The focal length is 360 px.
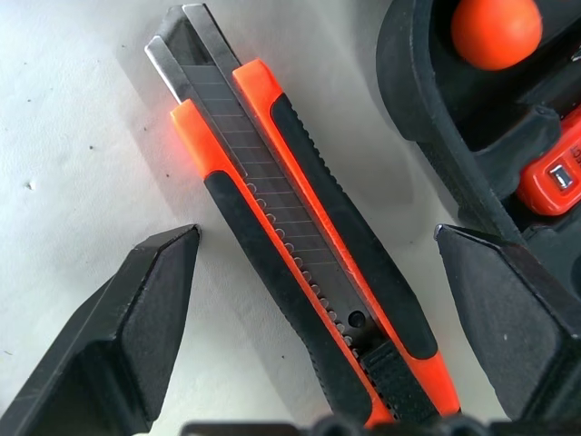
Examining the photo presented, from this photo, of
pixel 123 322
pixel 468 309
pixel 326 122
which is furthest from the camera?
pixel 326 122

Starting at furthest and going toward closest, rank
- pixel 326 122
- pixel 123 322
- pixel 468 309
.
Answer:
1. pixel 326 122
2. pixel 468 309
3. pixel 123 322

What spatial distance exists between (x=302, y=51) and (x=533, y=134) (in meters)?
0.07

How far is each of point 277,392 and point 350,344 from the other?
0.03 metres

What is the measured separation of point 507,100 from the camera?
0.350 ft

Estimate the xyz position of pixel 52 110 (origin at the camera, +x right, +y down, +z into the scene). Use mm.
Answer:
(-64, -29, 95)

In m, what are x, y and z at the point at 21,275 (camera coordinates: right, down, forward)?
(-0.073, 0.015, 0.096)

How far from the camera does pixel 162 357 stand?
0.07m

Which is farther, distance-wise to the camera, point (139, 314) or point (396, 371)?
point (396, 371)

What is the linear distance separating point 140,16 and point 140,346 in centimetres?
8.4

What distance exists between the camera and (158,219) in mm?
102

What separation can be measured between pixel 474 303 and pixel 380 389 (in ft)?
0.12

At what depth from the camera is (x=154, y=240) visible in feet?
0.28

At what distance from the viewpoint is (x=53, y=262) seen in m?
0.10

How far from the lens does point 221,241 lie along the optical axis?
0.10m

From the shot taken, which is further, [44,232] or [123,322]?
[44,232]

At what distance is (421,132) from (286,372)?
0.263 feet

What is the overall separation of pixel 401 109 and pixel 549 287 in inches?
2.17

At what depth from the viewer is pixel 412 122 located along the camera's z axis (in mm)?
94

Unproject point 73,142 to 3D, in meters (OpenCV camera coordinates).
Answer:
(-0.059, -0.021, 0.096)

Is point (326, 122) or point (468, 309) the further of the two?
point (326, 122)

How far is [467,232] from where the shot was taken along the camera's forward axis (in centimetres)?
9.0

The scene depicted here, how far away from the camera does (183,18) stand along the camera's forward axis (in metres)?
0.09
